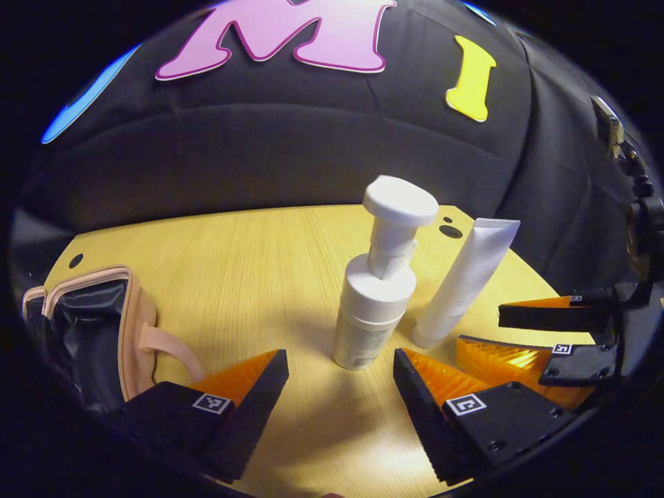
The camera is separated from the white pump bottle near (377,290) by 0.129 m.
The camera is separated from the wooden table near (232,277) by 0.299 m.
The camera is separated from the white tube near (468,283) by 0.155 m.
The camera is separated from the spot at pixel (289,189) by 0.428 m.
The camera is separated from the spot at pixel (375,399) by 0.176 m.
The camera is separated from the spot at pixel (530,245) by 0.566 m.
